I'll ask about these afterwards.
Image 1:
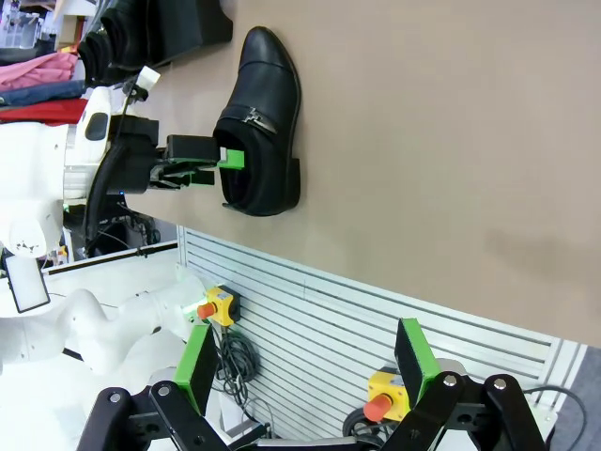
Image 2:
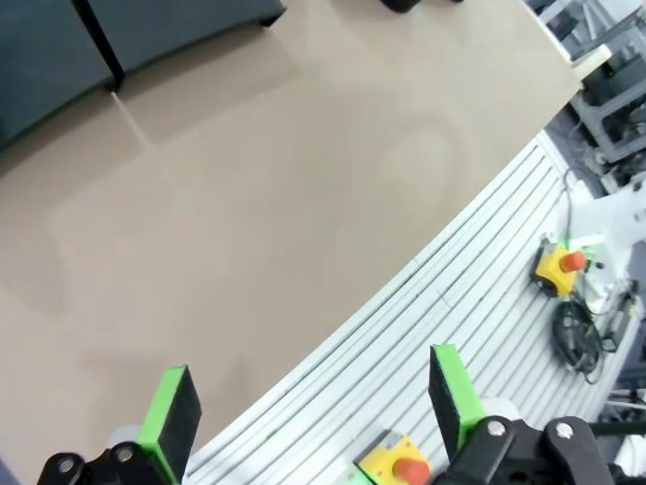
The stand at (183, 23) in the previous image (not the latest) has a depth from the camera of 476 millimetres.
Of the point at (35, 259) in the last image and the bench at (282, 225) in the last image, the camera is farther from the bench at (282, 225) in the last image.
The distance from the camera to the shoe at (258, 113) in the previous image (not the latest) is 404 millimetres.
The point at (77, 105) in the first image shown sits 1527 millimetres from the camera.
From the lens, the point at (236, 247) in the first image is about 826 millimetres away.
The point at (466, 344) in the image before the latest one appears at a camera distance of 477 millimetres.
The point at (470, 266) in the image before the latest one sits 332 millimetres from the camera.
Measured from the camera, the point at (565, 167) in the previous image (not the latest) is 248 millimetres away.
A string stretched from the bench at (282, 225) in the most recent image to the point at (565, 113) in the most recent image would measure 2472 millimetres.
